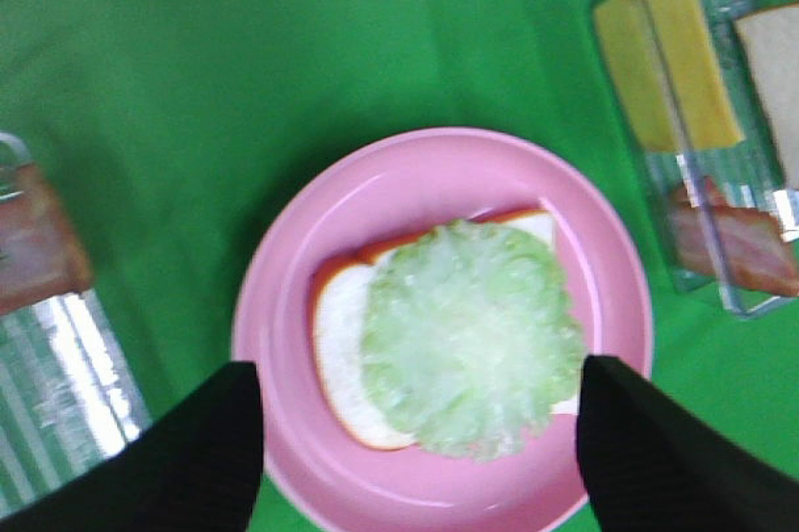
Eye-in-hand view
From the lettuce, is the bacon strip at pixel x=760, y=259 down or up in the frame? Up.
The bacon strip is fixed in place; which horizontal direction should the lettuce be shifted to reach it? Right.
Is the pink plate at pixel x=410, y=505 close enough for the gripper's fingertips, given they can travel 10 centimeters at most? No.
